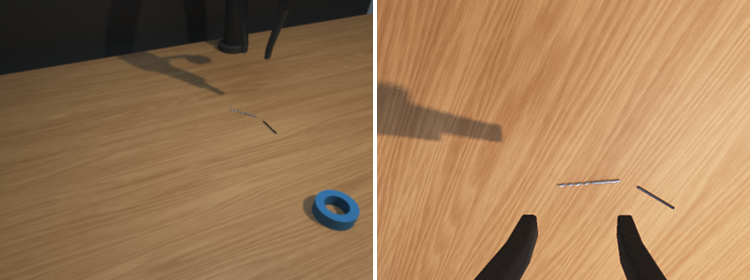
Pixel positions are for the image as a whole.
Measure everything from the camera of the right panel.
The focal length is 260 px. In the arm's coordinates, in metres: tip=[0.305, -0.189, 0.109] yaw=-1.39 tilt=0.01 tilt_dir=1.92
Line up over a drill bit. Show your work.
Drill bit: pixel (591, 183)
Spot straight below the gripper: (585, 150)
Offset right in the image ≈ 0.005 m
Offset up in the image ≈ -0.031 m
Image right, in the arm's axes = (cos(yaw), sin(yaw)) = (cos(-1.39), sin(-1.39)) = (0.180, -0.984)
Image up, in the arm's axes = (-sin(yaw), cos(yaw)) = (0.984, 0.180)
Move = offset right * image right + offset up * image up = 0.005 * (0.180, -0.984) + (-0.031) * (0.984, 0.180) = (-0.030, -0.010) m
Target = tip + move = (0.305, -0.189) + (-0.030, -0.010) = (0.275, -0.199) m
Distance to move = sqrt((-0.030)^2 + (-0.010)^2) = 0.032 m
Lined up before moving (within 0.02 m)? 0.032 >= 0.02, so no
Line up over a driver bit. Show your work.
Driver bit: pixel (655, 197)
Spot straight below the gripper: (585, 150)
Offset right in the image ≈ 0.068 m
Offset up in the image ≈ -0.047 m
Image right, in the arm's axes = (cos(yaw), sin(yaw)) = (cos(-1.39), sin(-1.39)) = (0.180, -0.984)
Image up, in the arm's axes = (-sin(yaw), cos(yaw)) = (0.984, 0.180)
Move = offset right * image right + offset up * image up = 0.068 * (0.180, -0.984) + (-0.047) * (0.984, 0.180) = (-0.034, -0.075) m
Target = tip + move = (0.305, -0.189) + (-0.034, -0.075) = (0.271, -0.264) m
Distance to move = sqrt((-0.034)^2 + (-0.075)^2) = 0.082 m
Lined up before moving (within 0.02 m)? 0.082 >= 0.02, so no
